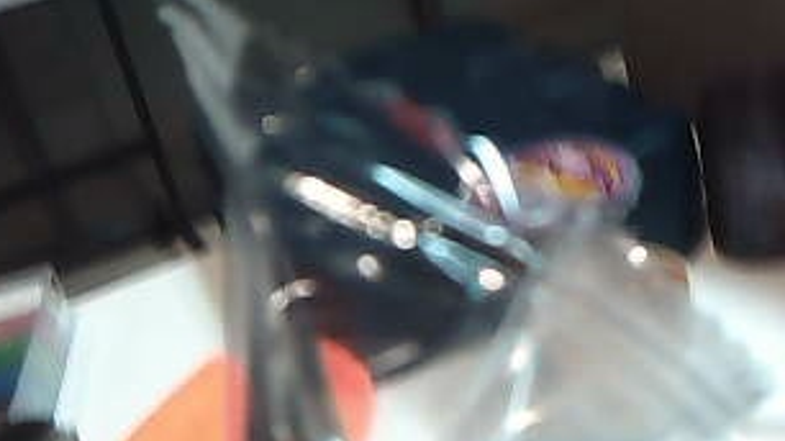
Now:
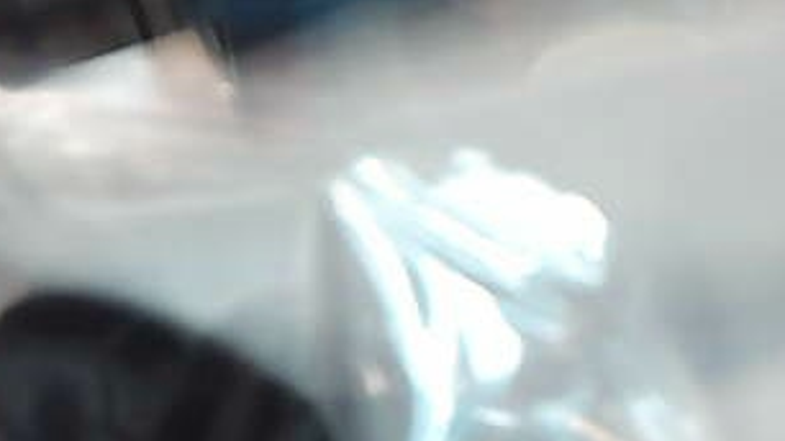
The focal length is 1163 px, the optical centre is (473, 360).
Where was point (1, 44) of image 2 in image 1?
[30, 198]
